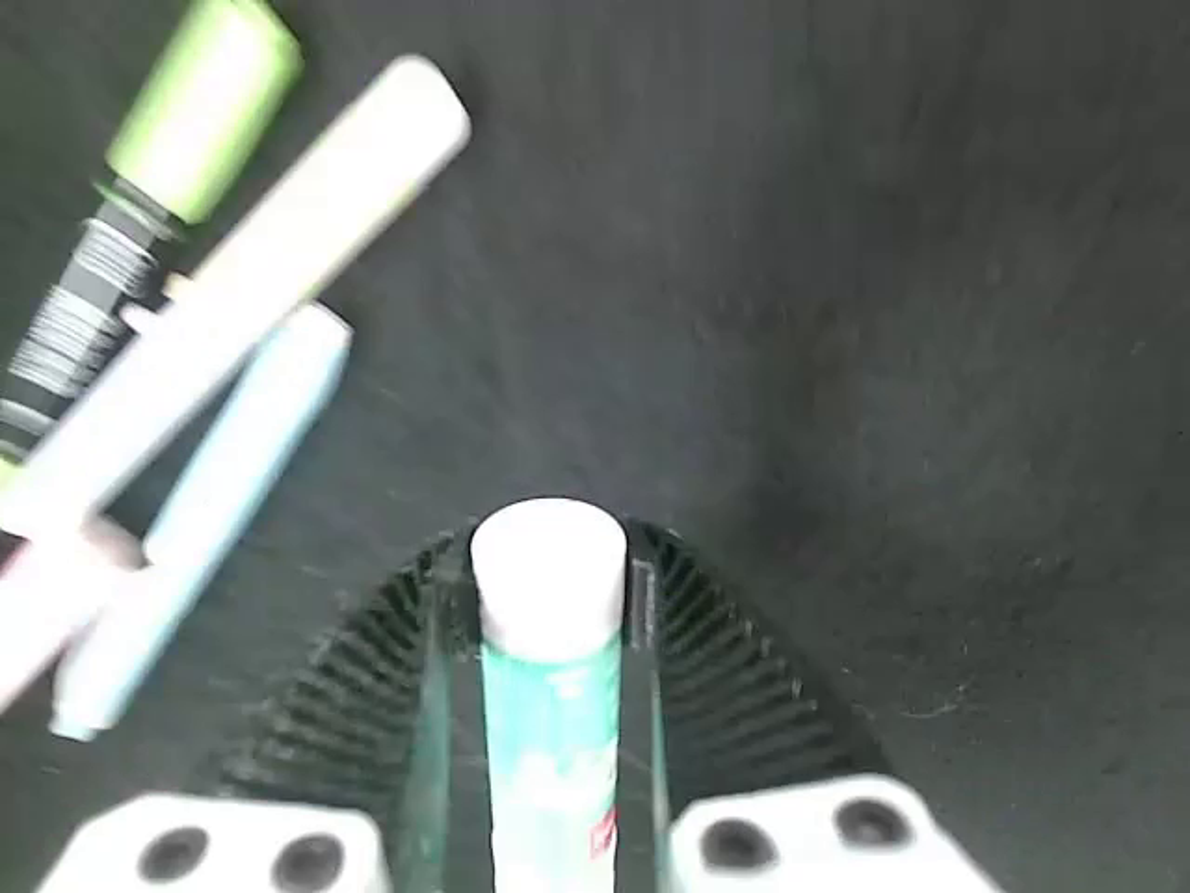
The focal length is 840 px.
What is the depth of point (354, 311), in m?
0.176
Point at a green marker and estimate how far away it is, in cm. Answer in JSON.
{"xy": [209, 101], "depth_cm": 15.3}
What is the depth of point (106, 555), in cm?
19.5
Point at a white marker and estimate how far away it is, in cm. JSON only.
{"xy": [398, 134], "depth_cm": 15.4}
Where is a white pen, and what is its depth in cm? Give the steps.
Position in the image: (283, 391)
Edges: (165, 504), (232, 547)
Apparent size = sqrt((232 - 165)^2 + (547 - 504)^2) = 80 px
Physical size: about 1.8 cm
Depth = focal length * physical size / apparent size = 840 * 1.8 / 80 = 18.9 cm
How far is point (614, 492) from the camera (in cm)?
19.2
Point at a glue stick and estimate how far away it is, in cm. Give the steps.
Position in the image: (547, 557)
Edges: (484, 695), (618, 695)
Apparent size = 618 - 484 = 134 px
Physical size: about 2.1 cm
Depth = focal length * physical size / apparent size = 840 * 2.1 / 134 = 13.2 cm
